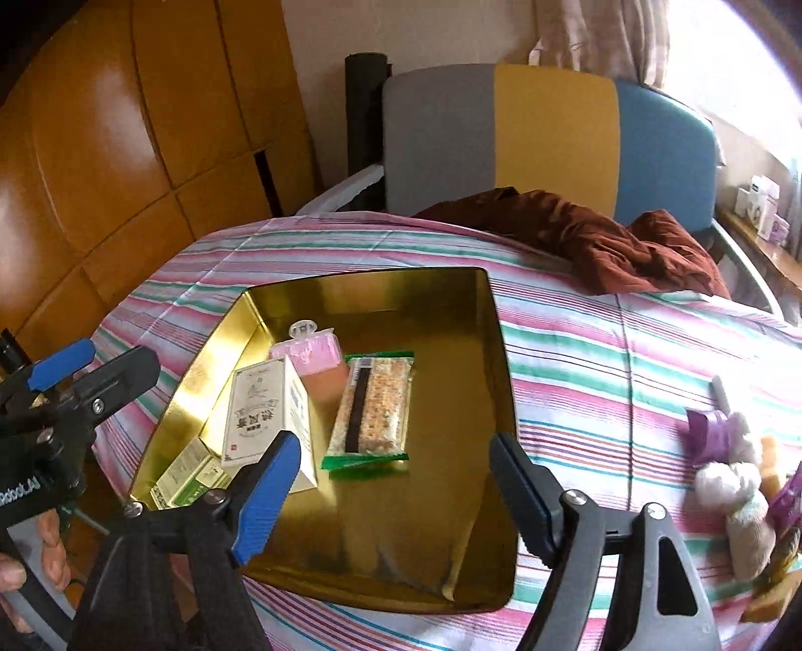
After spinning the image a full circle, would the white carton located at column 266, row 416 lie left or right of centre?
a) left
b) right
a
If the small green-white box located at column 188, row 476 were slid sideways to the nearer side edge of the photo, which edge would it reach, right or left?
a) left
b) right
a
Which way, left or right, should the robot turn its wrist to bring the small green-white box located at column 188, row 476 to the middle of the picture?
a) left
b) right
a
